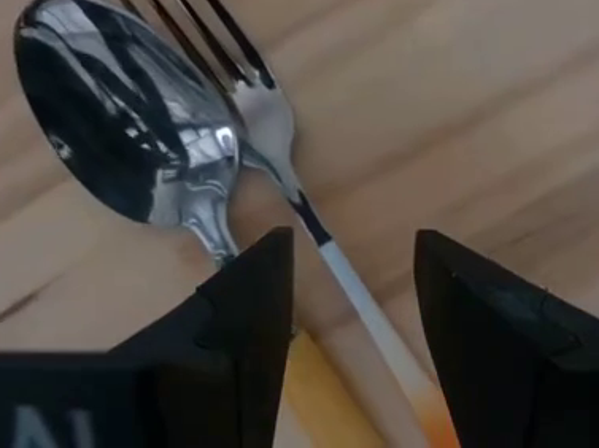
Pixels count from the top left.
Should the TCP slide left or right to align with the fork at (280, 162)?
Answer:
left
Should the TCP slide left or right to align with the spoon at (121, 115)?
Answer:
left
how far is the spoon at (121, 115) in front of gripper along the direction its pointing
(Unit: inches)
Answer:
~0.5 in
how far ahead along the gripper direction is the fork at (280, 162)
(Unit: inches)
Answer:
~0.6 in
